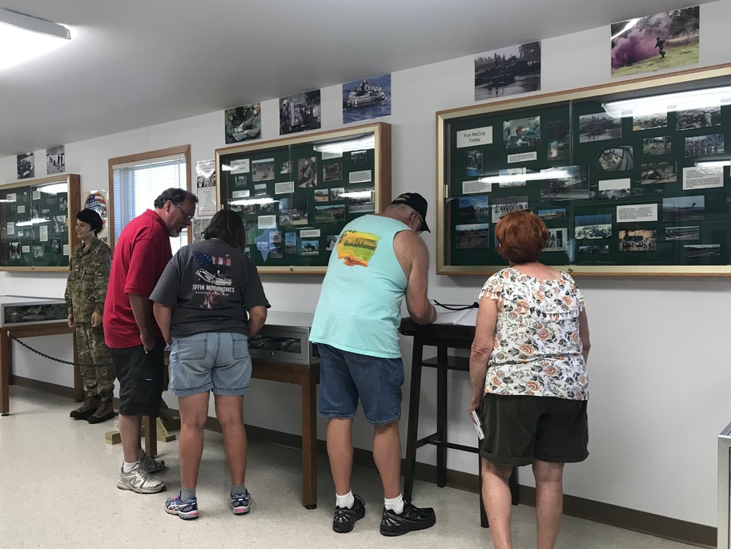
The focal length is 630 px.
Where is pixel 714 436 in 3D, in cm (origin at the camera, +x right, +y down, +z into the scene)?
(151, 70, 273)

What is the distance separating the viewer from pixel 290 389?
13.7 ft

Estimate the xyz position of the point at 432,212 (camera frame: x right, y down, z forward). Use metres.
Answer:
(0.37, -0.34, 3.51)

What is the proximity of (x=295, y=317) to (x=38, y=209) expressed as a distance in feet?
11.6

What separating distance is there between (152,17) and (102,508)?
237 cm

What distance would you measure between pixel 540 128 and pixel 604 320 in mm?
982

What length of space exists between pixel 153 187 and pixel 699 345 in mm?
4058

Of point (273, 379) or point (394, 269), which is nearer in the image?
point (394, 269)

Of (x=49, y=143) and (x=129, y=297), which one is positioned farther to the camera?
(x=49, y=143)

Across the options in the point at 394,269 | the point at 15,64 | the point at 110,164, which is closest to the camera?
the point at 394,269

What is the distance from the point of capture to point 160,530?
2.87 m

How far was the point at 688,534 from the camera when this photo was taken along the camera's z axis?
2775mm

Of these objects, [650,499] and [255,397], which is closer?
[650,499]

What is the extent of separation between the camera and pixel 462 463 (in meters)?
3.44

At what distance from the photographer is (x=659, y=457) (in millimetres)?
2853

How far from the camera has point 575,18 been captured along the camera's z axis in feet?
9.30

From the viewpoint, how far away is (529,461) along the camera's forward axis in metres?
2.25

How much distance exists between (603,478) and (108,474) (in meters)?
2.72

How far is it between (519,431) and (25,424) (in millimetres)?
4080

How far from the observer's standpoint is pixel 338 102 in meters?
3.90

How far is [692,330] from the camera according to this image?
9.10 feet

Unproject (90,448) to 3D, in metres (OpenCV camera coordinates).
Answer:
(-1.83, 1.16, 4.14)

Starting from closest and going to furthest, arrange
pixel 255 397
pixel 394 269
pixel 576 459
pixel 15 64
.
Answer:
pixel 576 459, pixel 394 269, pixel 15 64, pixel 255 397
